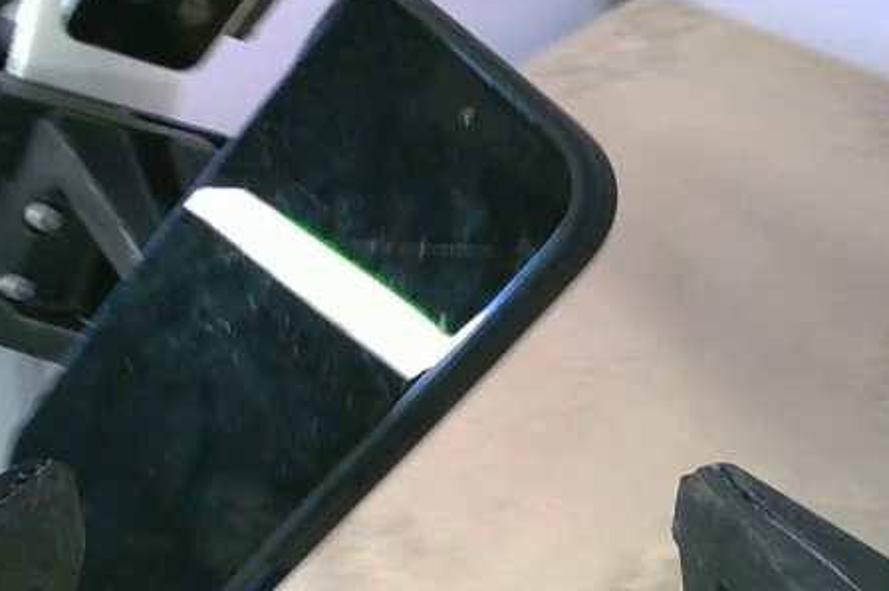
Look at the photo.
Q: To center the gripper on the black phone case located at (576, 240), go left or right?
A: right
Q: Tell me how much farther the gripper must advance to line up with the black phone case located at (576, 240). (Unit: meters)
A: 0.03
